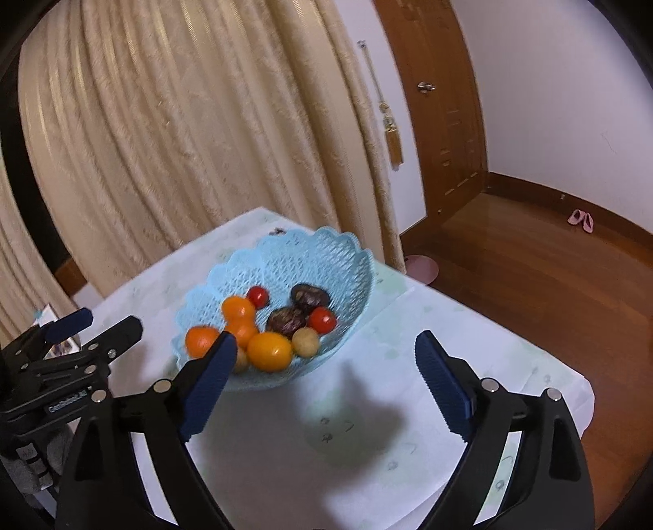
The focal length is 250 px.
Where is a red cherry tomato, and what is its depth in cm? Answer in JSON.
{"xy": [323, 321], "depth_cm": 22.7}
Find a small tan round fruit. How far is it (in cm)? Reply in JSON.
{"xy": [305, 339], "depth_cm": 21.3}
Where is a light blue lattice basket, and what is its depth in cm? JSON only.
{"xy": [329, 260], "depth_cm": 29.0}
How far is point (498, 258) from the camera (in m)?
1.252
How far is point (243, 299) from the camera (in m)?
0.270
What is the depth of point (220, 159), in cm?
75.0
